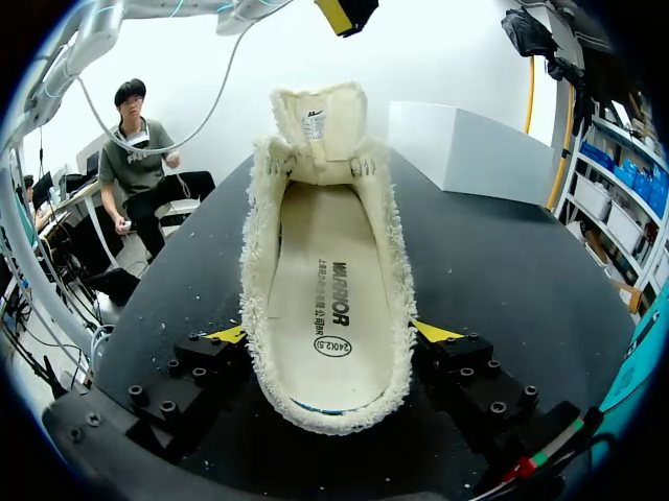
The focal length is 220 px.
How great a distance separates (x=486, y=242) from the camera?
0.214 metres

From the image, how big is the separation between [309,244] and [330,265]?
2.0cm

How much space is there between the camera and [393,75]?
99.5 centimetres

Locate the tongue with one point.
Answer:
(319, 124)

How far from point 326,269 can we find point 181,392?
3.94 inches

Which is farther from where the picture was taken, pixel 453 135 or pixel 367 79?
pixel 367 79

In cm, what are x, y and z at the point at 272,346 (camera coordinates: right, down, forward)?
(-2.7, 4.2, 8.5)

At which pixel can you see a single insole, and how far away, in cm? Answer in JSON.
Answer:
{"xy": [326, 283], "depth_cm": 12.2}

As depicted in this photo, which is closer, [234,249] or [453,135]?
[234,249]

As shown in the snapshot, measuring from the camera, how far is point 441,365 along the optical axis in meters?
0.068

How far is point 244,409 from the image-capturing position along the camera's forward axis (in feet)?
0.286

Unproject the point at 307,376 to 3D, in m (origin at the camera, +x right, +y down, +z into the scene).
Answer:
(-0.012, 0.053, 0.079)

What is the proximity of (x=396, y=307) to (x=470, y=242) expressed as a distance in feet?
0.560

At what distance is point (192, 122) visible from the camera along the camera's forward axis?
1.108 metres

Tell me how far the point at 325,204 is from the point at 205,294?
11.8cm

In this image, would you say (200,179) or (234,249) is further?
(200,179)

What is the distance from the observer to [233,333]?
0.285 ft

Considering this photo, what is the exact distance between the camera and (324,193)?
0.168 metres

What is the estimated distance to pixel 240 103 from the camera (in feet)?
3.660
